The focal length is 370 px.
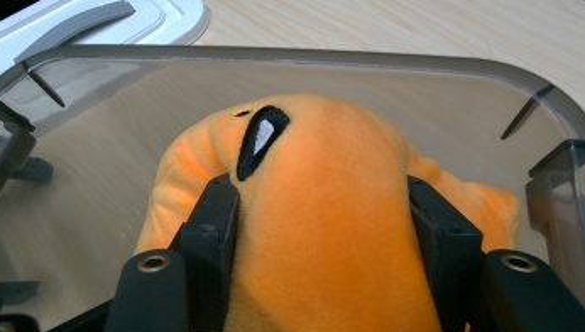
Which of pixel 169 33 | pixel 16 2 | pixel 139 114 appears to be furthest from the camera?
pixel 16 2

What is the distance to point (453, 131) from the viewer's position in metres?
0.274

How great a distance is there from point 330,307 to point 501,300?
0.030 metres

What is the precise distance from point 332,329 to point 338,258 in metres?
0.014

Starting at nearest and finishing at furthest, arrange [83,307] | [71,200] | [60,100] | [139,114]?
[60,100]
[83,307]
[71,200]
[139,114]

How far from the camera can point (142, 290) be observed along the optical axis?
2.34 inches

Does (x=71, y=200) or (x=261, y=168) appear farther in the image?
(x=71, y=200)

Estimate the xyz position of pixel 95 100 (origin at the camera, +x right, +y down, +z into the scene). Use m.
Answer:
(-0.178, -0.059, 0.328)

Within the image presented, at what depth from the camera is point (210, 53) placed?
0.540 ft

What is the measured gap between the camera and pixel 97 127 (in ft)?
1.024

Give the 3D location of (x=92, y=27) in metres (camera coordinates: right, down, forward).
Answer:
(-0.203, -0.140, 0.370)

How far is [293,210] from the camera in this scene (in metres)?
0.083

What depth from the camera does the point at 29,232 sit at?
26.9 cm

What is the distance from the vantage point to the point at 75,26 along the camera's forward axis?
35.5 centimetres

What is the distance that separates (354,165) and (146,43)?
0.324 metres

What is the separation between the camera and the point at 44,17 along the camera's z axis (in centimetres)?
39.6

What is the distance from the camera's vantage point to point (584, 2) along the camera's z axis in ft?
1.074

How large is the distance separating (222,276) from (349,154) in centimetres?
4.3

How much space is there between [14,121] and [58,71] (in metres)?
0.030

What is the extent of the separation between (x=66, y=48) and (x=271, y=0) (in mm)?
247

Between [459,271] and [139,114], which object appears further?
[139,114]

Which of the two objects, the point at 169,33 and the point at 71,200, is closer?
the point at 71,200

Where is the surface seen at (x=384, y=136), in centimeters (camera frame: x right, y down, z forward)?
(2.7, -0.9, 10.8)
